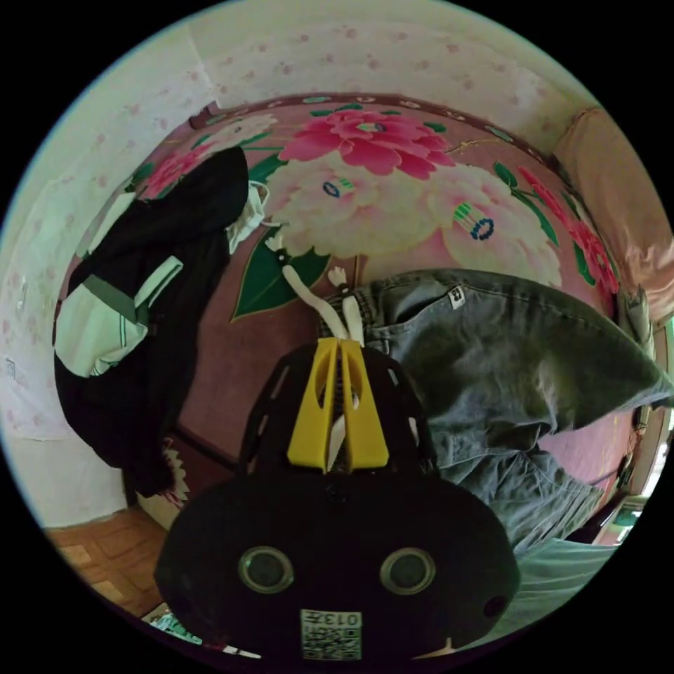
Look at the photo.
the flowered bedspread at pixel <379, 182> distance from viewpoint (centimetres):
45.2
pixel of the black jacket:
<175, 316>
direct distance the surface at <334, 283>–the surface at <493, 248> (centimetres):
43.5
